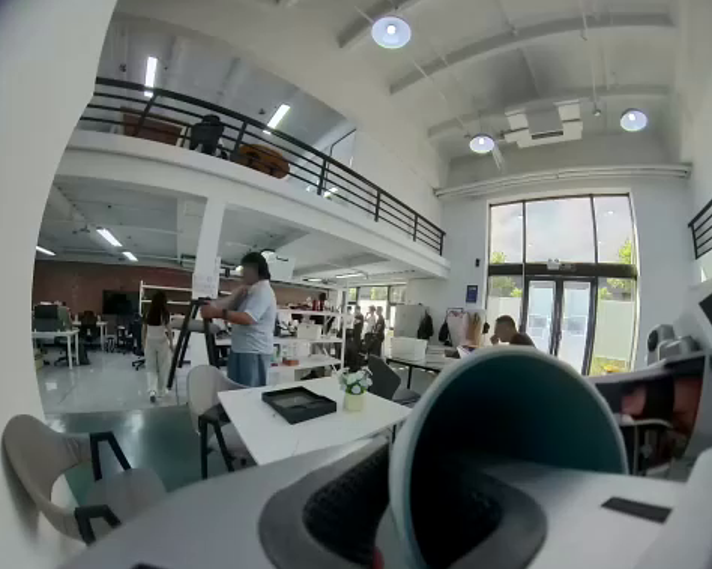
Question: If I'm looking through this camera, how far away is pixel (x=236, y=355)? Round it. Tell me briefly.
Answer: Pixel (x=236, y=355) has a depth from the camera of 1.71m.

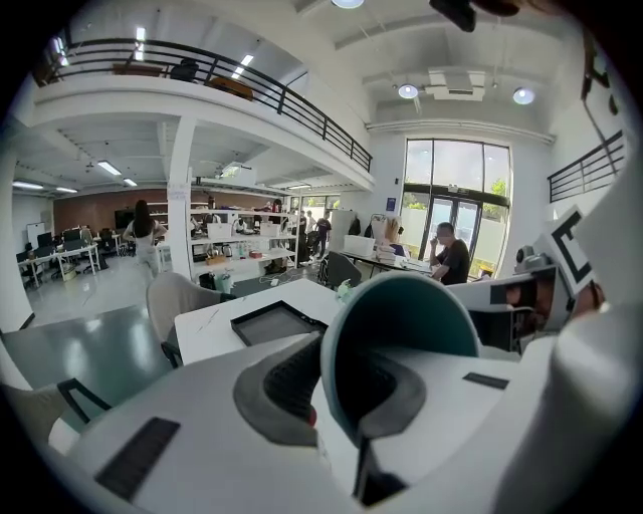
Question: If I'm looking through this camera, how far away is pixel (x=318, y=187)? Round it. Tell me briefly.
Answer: Pixel (x=318, y=187) has a depth from the camera of 6.28m.

